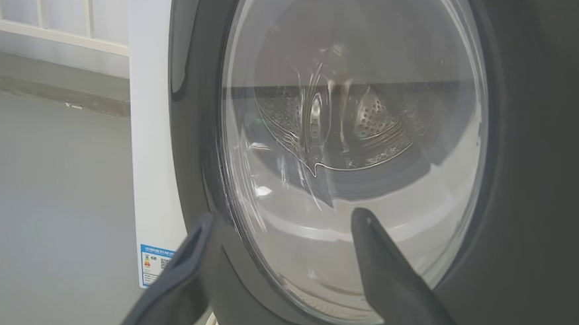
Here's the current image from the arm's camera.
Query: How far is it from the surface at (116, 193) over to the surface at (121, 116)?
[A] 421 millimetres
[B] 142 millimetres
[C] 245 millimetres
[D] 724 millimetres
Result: A
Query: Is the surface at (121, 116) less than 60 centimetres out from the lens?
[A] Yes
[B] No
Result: B
